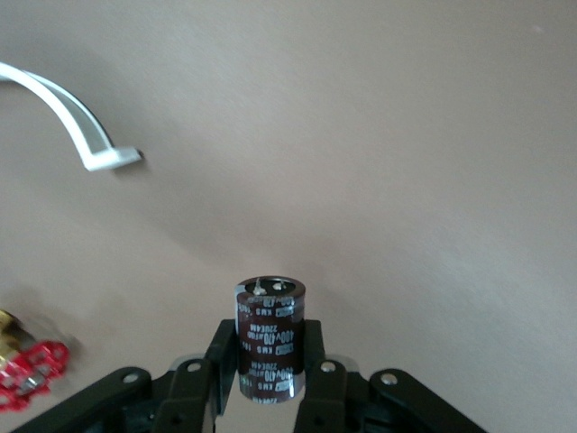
### width of the electrolytic capacitor at [270, 336]? [mm]
27

### The electrolytic capacitor at [270, 336] — how long is it? [mm]
53

